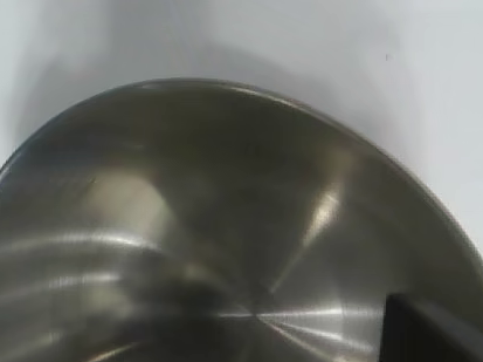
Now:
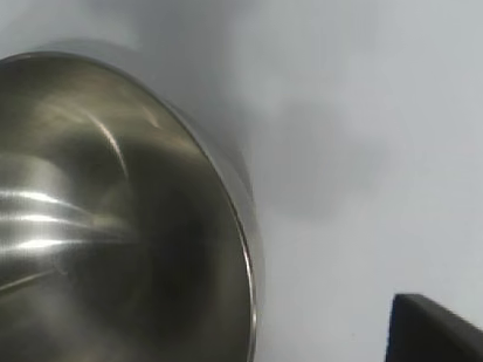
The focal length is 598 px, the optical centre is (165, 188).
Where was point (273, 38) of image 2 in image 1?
[354, 111]
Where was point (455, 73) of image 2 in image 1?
out of view
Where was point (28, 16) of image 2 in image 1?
[56, 22]
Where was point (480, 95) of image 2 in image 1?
out of view
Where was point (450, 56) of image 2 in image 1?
out of view
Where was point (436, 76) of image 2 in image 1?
out of view
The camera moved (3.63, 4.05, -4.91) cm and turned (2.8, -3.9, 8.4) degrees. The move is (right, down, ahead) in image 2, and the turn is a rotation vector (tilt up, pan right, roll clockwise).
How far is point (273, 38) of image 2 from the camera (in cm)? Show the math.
Same point in image 1: (354, 111)
Lens distortion: small
Without the rotation = (354, 111) rotated by (-2.8, 3.9, -8.4) degrees = (387, 109)
Parallax in x = 387 - 273 = 114 px
Pixels from centre = 387 - 165 = 222 px
Depth = (focal length * move right - pixels from centre * move ahead) / parallax = (598 * 3.63 - 222 * (-4.91)) / 114 = (2170.74 - (-1090.02)) / 114 = 3260.76 / 114 = 28.6 cm
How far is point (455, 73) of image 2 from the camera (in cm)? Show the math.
Same point in image 1: out of view, so can't triangulate
Depth: about 25.0 cm
